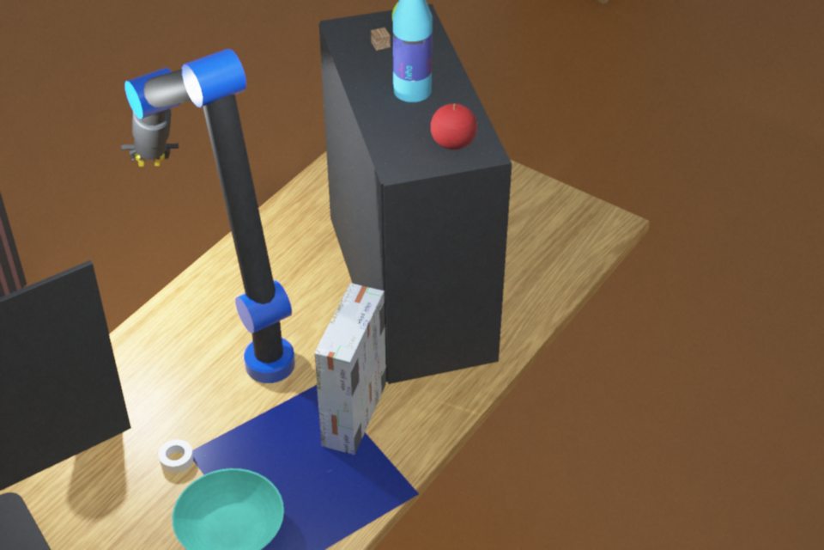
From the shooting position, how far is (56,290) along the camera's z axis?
5.908ft

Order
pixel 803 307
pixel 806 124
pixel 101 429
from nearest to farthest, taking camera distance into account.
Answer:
pixel 101 429
pixel 803 307
pixel 806 124

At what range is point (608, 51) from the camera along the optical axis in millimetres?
4043

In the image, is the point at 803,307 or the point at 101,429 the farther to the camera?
the point at 803,307

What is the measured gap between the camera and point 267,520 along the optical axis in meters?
2.074

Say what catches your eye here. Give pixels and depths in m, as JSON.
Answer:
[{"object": "bowl", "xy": [227, 511], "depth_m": 2.093}, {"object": "block", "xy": [380, 39], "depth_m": 2.199}]

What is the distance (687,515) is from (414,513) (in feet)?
1.913

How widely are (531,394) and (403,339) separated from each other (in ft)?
3.069

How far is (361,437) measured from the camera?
219.8cm

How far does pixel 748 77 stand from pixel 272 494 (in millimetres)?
2406

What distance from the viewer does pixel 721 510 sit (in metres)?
2.857

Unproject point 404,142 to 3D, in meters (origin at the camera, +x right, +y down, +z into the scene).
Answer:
(-0.011, -0.202, 2.042)

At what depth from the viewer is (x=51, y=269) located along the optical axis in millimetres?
3380

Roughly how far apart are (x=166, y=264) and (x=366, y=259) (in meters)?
1.272

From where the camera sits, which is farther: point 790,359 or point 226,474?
point 790,359

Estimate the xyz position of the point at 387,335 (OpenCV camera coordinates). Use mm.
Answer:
(-40, 99, 2198)

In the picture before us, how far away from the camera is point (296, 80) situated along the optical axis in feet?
12.936

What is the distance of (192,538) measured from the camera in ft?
6.721
